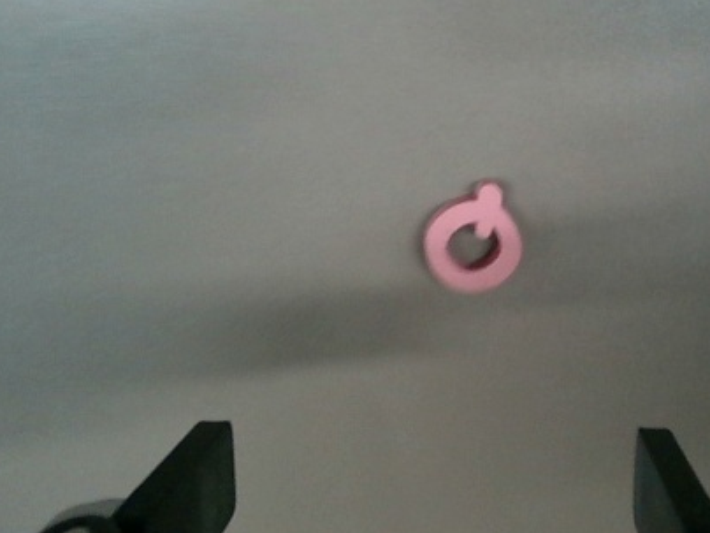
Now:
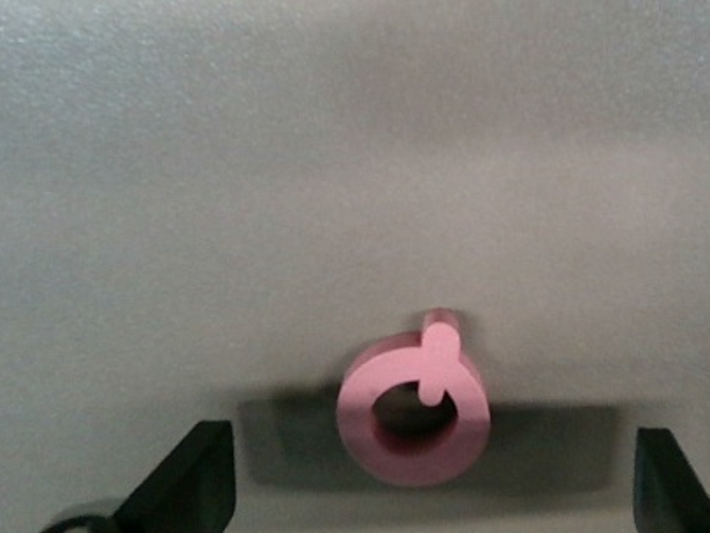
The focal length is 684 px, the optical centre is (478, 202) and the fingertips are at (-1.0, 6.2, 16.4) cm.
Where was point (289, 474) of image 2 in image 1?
[371, 304]
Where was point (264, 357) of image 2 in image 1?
[355, 220]
